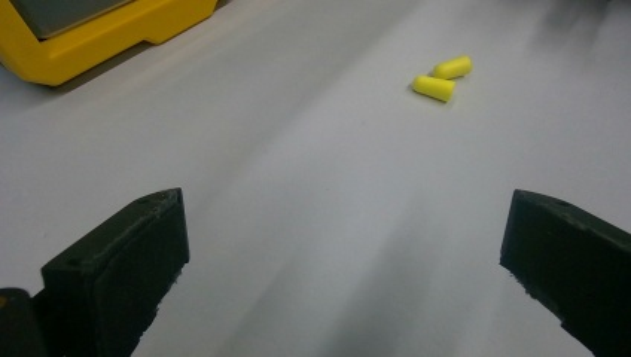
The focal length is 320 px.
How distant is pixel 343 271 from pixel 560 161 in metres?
0.14

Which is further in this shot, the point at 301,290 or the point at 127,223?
the point at 301,290

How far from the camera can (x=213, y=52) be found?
220mm

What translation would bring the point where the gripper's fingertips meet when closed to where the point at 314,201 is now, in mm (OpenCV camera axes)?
(-10, 4, 47)

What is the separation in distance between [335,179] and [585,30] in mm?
261

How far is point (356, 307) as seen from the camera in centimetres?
13.4

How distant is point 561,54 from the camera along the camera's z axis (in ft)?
0.80

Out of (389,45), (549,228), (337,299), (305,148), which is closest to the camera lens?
(549,228)

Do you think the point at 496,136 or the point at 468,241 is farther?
the point at 496,136

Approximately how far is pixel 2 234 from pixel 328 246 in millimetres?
145

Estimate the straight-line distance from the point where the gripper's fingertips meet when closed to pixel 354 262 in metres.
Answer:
0.04

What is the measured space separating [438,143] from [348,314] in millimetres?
110

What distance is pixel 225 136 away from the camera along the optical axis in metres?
0.18

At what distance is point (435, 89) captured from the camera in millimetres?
199

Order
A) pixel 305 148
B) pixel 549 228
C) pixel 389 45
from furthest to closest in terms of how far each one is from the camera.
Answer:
pixel 389 45 → pixel 305 148 → pixel 549 228

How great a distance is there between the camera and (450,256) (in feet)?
0.49

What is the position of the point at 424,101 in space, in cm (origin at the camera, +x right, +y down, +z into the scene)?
(7.0, -4.9, 20.5)

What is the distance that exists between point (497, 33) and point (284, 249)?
9.54 inches

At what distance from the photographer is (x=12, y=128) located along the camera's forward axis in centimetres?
17.4

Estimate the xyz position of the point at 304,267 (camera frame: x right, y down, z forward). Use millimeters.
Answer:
(-5, 39, 142)

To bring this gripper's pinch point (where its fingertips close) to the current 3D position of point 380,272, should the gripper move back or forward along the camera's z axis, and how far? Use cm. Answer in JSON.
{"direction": "forward", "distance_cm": 2.9}

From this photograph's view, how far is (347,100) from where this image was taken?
20.3 cm

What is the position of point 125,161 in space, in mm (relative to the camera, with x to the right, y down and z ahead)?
(-99, -9, 167)

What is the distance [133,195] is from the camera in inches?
6.14

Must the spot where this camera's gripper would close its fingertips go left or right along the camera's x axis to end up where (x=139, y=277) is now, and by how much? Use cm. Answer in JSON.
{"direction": "left", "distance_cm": 4.6}

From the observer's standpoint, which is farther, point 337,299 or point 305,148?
point 305,148

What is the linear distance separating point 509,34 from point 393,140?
15.9 cm
